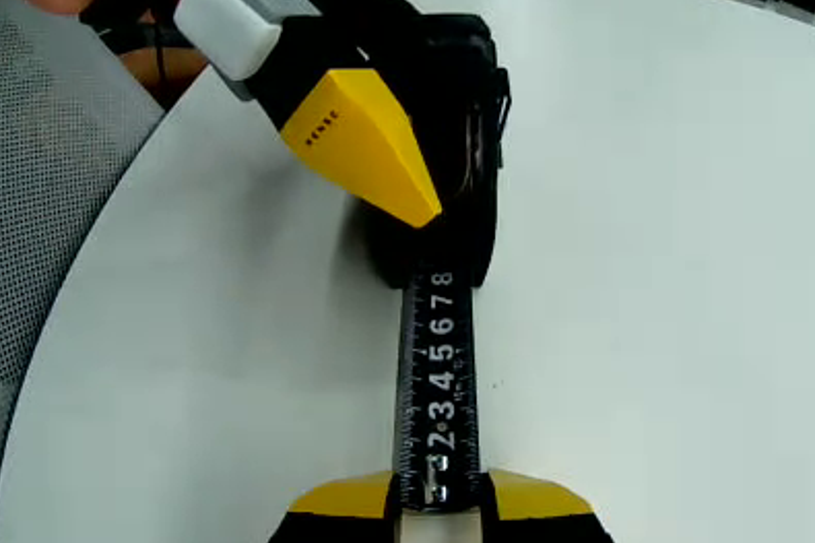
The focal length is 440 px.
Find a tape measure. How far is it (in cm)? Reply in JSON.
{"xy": [438, 451], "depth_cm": 11.6}
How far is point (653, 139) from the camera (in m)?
0.22
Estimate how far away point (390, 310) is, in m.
0.17
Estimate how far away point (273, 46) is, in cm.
10.0
